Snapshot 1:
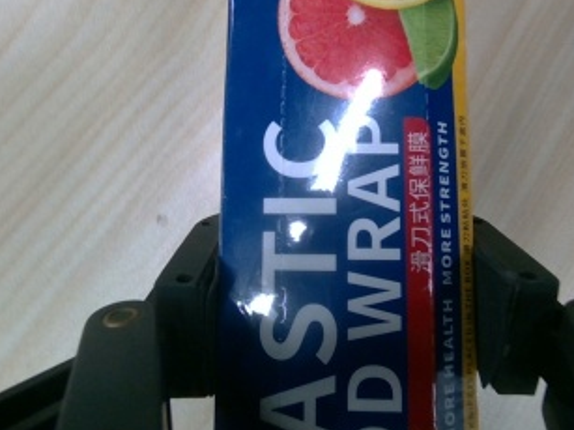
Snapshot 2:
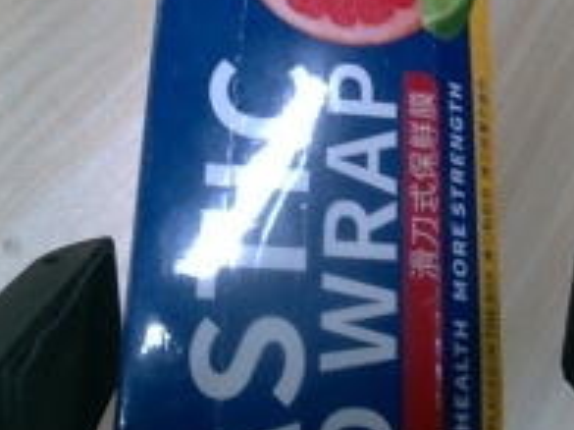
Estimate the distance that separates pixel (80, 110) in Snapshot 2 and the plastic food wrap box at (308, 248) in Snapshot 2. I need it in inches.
It comes to 3.4 in.

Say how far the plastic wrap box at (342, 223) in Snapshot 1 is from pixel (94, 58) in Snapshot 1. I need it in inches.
Somewhere around 4.4 in.

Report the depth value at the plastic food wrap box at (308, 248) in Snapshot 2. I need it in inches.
2.6 in.

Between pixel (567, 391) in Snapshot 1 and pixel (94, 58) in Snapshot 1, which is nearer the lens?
Going with pixel (567, 391) in Snapshot 1.

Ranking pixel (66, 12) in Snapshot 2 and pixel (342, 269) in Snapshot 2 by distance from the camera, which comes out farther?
That's pixel (66, 12) in Snapshot 2.

